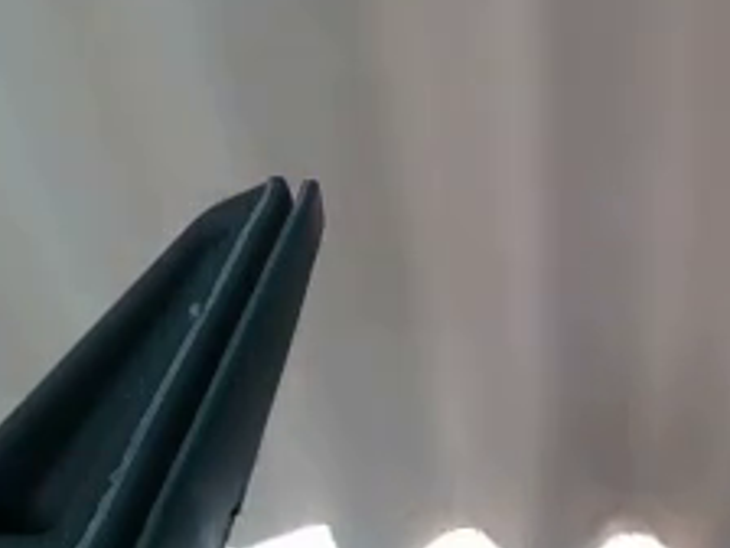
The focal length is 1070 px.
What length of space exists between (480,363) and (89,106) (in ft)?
1.244

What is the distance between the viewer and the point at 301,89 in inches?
32.46

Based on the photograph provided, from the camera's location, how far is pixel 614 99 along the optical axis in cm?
75.4

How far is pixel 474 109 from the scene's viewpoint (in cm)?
77.0

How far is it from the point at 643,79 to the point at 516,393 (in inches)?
12.85

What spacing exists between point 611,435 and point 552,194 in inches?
12.44

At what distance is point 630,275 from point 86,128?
0.439 m

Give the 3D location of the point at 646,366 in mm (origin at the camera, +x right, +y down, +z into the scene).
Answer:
(251, 85, 952)

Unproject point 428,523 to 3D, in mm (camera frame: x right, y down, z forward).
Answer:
(68, 269, 1183)

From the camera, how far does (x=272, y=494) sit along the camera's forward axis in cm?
114.9

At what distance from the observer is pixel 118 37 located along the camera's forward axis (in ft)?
2.697

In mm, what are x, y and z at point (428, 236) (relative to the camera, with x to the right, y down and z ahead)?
(52, -31, 905)

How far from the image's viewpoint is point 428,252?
0.918 metres

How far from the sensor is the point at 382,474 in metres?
1.127

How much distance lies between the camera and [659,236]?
847 mm

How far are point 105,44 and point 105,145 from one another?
0.305 feet

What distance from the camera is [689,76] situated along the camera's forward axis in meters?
0.740
